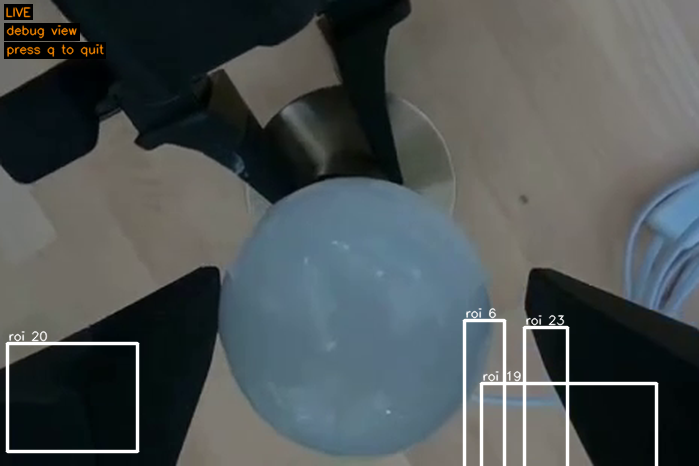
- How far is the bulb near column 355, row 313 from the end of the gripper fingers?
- The gap is 12 millimeters.
